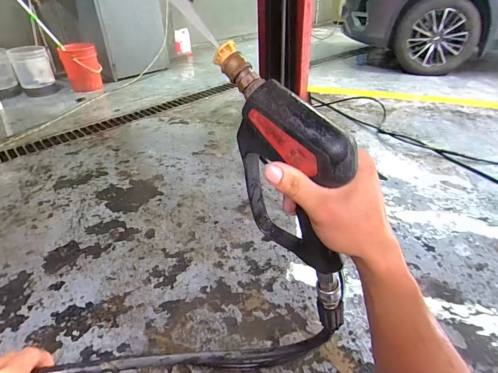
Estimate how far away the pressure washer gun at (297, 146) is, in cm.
33.5
